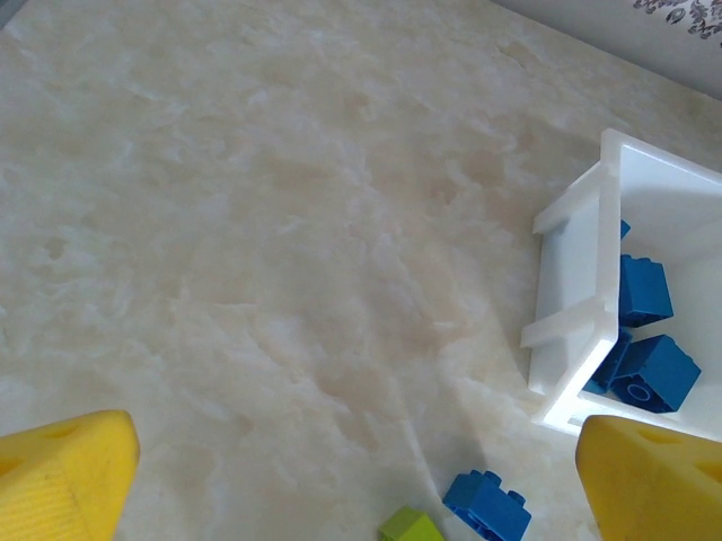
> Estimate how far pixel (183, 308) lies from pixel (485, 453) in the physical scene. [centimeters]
It comes to 19.7 cm.
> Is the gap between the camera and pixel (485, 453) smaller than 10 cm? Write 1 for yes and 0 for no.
0
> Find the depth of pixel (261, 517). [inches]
It's 8.9 in away.
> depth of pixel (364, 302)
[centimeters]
Approximately 28.2 cm.
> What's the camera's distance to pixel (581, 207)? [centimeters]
It's roughly 28.2 cm from the lens.
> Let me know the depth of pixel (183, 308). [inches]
Somewhere near 10.1 in.
